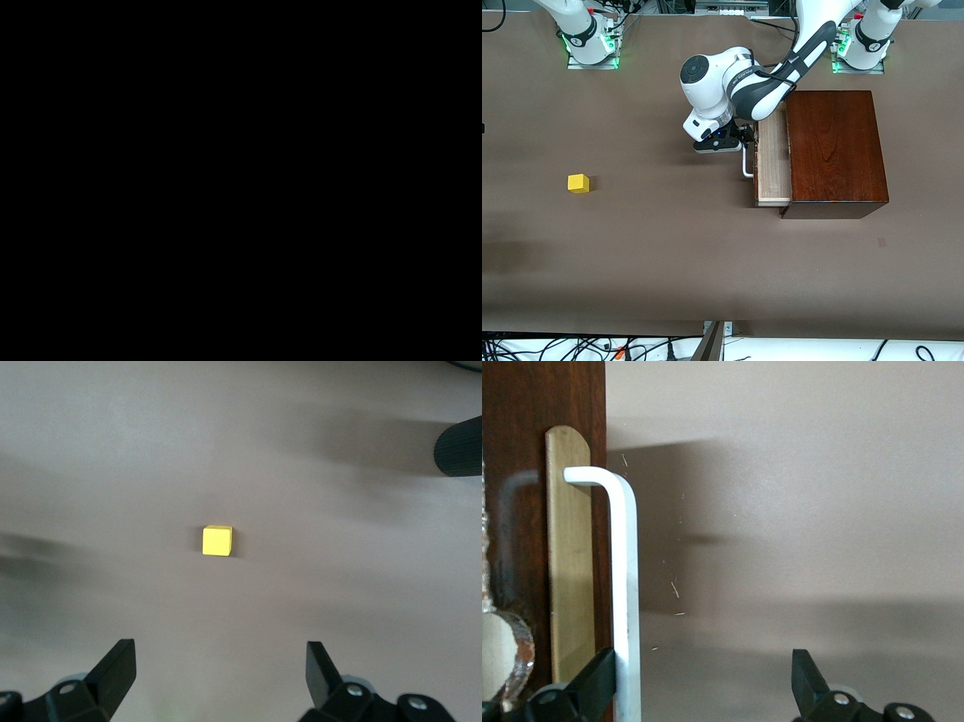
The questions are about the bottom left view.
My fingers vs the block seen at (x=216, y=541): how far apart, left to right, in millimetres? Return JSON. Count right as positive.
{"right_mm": -33}

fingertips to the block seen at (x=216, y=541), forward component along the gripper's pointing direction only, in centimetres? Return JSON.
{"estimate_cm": 37.9}

